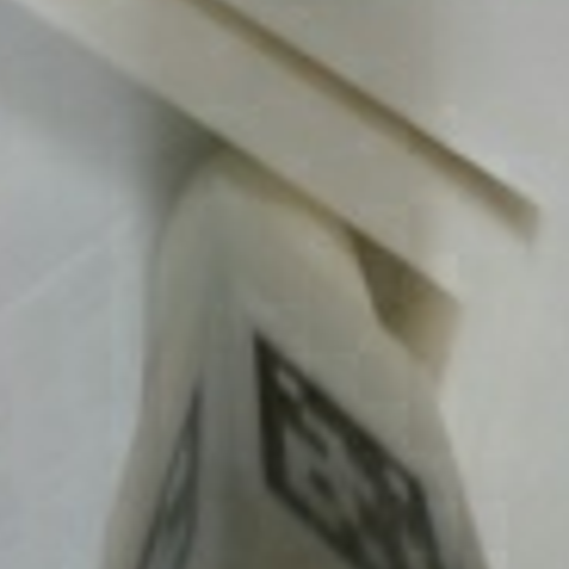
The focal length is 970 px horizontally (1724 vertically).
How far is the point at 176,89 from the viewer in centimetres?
11.6

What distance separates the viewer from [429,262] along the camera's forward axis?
4.83 inches

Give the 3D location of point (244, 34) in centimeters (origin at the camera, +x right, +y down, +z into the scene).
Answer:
(-0.5, -1.7, 11.6)

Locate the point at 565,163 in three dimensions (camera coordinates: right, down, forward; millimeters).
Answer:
(34, -8, 122)

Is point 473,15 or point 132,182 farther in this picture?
point 132,182

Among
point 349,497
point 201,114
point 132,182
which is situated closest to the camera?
point 349,497

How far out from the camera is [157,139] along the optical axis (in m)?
0.142

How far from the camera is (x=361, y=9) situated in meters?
0.116

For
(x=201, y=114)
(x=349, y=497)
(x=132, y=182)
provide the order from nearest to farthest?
1. (x=349, y=497)
2. (x=201, y=114)
3. (x=132, y=182)

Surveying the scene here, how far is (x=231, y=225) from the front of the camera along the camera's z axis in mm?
117

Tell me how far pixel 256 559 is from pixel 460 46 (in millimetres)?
58

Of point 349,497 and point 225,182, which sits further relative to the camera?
point 225,182

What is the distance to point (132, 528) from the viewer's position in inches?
4.19

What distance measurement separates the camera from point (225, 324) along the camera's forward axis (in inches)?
3.80

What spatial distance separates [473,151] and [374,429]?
0.029 m

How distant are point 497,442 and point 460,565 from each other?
0.035 metres

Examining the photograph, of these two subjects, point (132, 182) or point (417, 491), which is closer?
point (417, 491)

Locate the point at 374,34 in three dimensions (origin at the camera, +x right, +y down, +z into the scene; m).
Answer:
(0.011, -0.017, 0.117)

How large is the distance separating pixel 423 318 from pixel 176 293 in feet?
0.105

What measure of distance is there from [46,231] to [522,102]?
0.069 m

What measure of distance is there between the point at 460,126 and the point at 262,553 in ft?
0.186

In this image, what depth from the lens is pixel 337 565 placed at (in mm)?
79

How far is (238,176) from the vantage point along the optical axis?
128 millimetres
